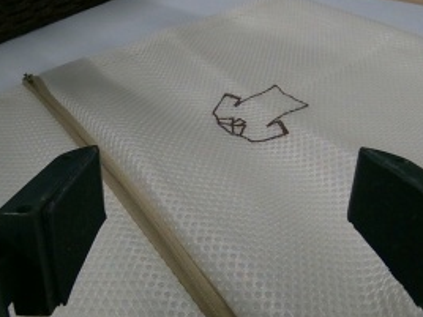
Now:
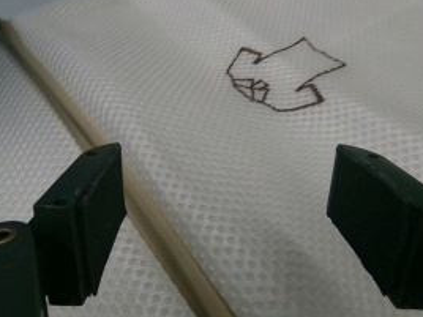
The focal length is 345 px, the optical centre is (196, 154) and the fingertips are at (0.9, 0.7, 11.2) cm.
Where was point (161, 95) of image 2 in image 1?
[160, 130]
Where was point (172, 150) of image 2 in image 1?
[169, 172]
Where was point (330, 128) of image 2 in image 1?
[293, 153]
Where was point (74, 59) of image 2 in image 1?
[92, 104]
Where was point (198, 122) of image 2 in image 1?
[188, 150]
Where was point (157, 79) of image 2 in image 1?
[157, 118]
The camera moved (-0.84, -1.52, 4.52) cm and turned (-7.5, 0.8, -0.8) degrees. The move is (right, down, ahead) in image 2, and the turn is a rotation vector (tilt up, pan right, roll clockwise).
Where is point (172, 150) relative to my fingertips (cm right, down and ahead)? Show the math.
Match in image 1: (169, 172)
Lens distortion: small
Without the rotation = (169, 172) rotated by (7.5, -0.8, 0.8) degrees = (164, 126)
Shift in y = 126 - 150 = -24 px
Pixels from centre = 126 - 154 = -28 px
Depth = (focal length * move down - pixels from centre * move ahead) / shift = (345 * (-1.52) - (-28) * 4.52) / (-24) = (-524.4 - (-126.56)) / (-24) = -397.84 / (-24) = 16.6 cm
Right of the camera = (x - centre x) * depth / focal length = (172 - 196) * 16.6 / 345 = -1.2 cm
Down from the camera = (y - centre y) * depth / focal length = (150 - 154) * 16.6 / 345 = -0.2 cm
Offset = (right, down, depth) - fingertips = (-1.2, -0.2, 16.6) - (0.9, 0.7, 11.2) = (-2.1, -0.9, 5.4) cm
Between the fingers? no
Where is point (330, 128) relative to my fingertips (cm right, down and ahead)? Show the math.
Match in image 1: (293, 153)
Lens distortion: small
Without the rotation = (293, 153) rotated by (7.5, -0.8, 0.8) degrees = (289, 109)
Shift in x = 289 - 330 = -41 px
Pixels from centre = 289 - 196 = 93 px
Depth = (focal length * move right - pixels from centre * move ahead) / shift = (345 * (-0.84) - 93 * 4.52) / (-41) = (-289.8 - 420.36) / (-41) = -710.16 / (-41) = 17.3 cm
Right of the camera = (x - centre x) * depth / focal length = (330 - 196) * 17.3 / 345 = 6.7 cm
Down from the camera = (y - centre y) * depth / focal length = (128 - 154) * 17.3 / 345 = -1.3 cm
Offset = (right, down, depth) - fingertips = (6.7, -1.3, 17.3) - (0.9, 0.7, 11.2) = (5.8, -2.0, 6.1) cm
Between the fingers? no
